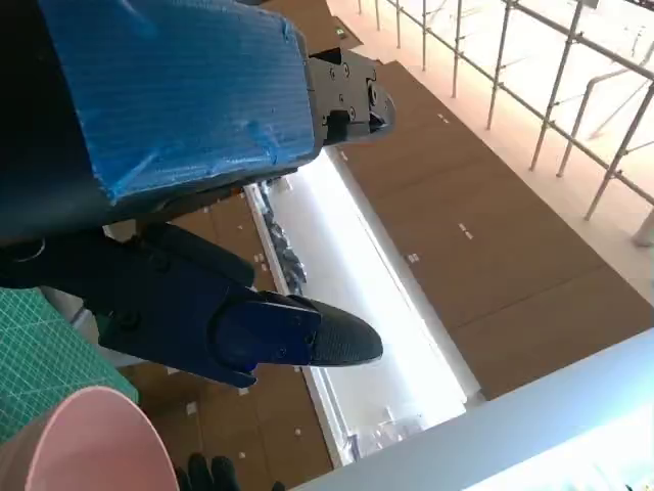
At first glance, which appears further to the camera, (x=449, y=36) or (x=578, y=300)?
(x=449, y=36)

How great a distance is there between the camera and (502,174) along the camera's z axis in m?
2.45

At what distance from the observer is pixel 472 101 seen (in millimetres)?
3355

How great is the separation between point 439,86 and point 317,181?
1455 millimetres

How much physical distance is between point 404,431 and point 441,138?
6.154ft

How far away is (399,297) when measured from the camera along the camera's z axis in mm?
2390

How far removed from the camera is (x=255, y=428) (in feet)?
6.01

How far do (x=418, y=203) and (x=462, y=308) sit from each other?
2.452ft

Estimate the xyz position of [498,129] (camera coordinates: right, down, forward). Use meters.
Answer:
(1.346, -0.926, 3.114)

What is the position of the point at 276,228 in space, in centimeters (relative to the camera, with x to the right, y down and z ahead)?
(-36.6, -14.3, 297.8)

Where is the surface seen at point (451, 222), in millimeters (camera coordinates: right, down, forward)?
(721, -147, 2307)

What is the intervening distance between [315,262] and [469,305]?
1.17 meters

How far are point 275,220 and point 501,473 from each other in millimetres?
2479

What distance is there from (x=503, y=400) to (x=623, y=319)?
120.8 cm

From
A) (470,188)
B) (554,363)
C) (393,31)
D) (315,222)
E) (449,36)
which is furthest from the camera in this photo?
(393,31)

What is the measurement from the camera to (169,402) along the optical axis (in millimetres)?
1962

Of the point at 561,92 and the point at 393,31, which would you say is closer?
the point at 561,92

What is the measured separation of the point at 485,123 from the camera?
318.0 centimetres

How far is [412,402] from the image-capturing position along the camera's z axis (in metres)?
2.04

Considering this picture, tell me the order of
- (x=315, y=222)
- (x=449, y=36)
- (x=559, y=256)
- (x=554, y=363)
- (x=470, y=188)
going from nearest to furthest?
1. (x=554, y=363)
2. (x=559, y=256)
3. (x=470, y=188)
4. (x=315, y=222)
5. (x=449, y=36)

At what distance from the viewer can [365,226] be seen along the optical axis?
2.62m

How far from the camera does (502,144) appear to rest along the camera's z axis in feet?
9.92

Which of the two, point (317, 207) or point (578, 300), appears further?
point (317, 207)
